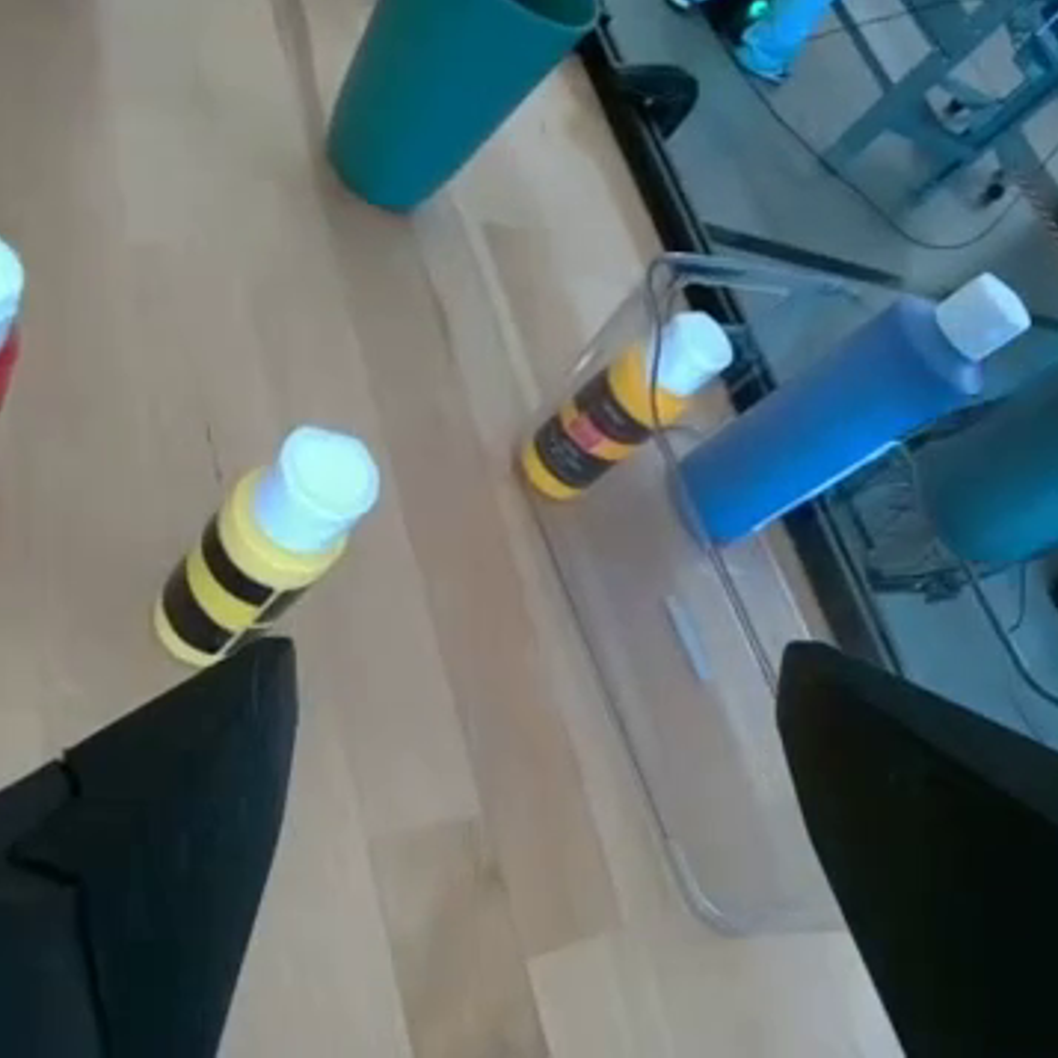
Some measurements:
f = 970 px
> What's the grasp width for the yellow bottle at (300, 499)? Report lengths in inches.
It's about 1.2 in across.
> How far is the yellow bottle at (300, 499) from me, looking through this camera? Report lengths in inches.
The depth is 9.3 in.
